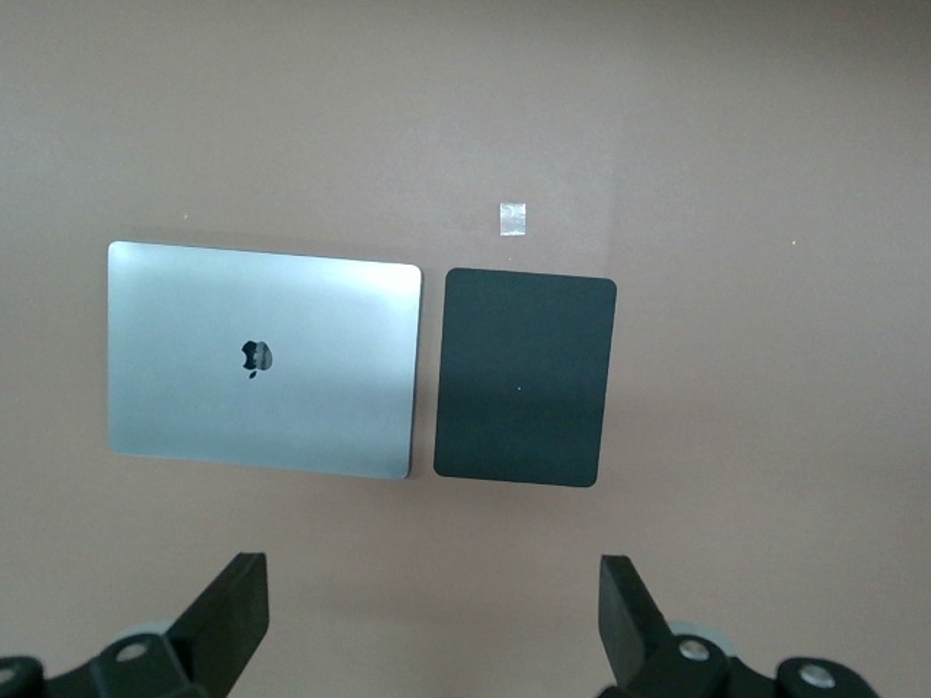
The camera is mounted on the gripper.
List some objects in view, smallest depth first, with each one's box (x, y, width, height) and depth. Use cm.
1. silver square sticker: [500, 202, 27, 34], 53.0 cm
2. silver laptop: [108, 241, 314, 237], 54.7 cm
3. black mouse pad: [435, 269, 182, 218], 54.7 cm

